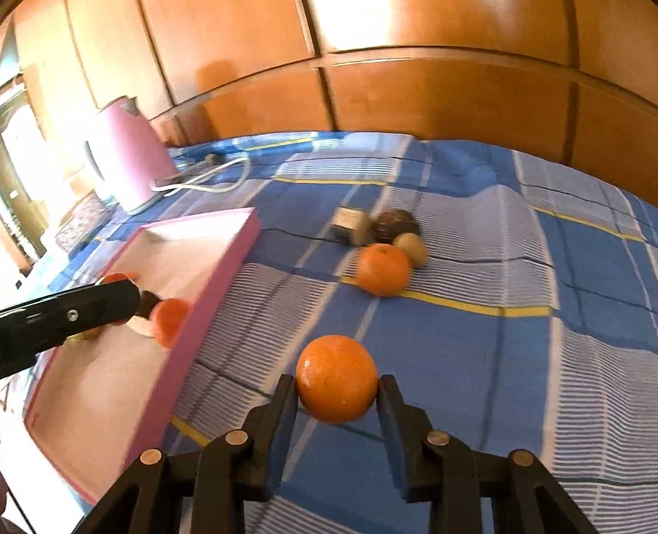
The orange at x=337, y=378 appears at a camera distance of 0.10 meters.
The distance of the blue checked cover at x=508, y=354 from the orange at x=337, y=378 is about 0.12 meters.
The camera is separated from the pink tray at x=210, y=297 by 0.22 meters.
The camera sees the blue checked cover at x=508, y=354 at a depth of 0.15 meters.
Between the small brown fruit at x=412, y=248 and the point at x=293, y=120, the distance is 0.39 meters.
Measured from the camera, the closer of the point at x=419, y=308 and the point at x=97, y=257 is the point at x=419, y=308.
The actual distance between the dark fruit at x=392, y=224 and the cut block at x=350, y=224 is close to 0.04 meters.
